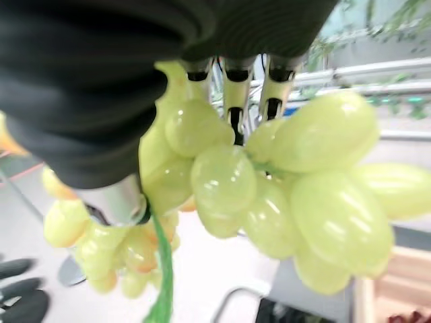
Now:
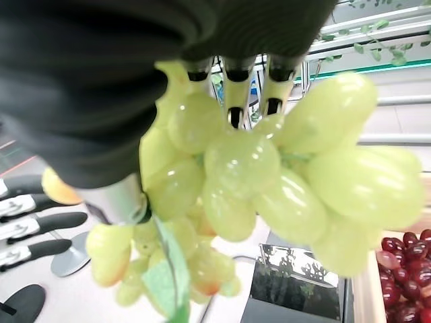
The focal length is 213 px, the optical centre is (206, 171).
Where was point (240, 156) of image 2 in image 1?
moved
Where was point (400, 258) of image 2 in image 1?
out of view
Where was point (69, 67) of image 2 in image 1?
on the gripper
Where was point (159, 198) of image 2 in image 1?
moved
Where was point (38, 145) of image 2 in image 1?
on the gripper
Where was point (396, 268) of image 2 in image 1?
out of view
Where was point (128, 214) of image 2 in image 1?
on the gripper
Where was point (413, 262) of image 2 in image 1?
out of view
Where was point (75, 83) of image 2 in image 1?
on the gripper
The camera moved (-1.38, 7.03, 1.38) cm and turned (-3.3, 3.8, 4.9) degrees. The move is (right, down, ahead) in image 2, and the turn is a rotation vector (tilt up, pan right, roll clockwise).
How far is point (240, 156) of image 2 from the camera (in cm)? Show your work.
Same point in image 1: it moved, so can't triangulate
Depth ≈ 8.9 cm
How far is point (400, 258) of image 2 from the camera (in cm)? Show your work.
Same point in image 1: out of view, so can't triangulate
Depth ≈ 32.7 cm
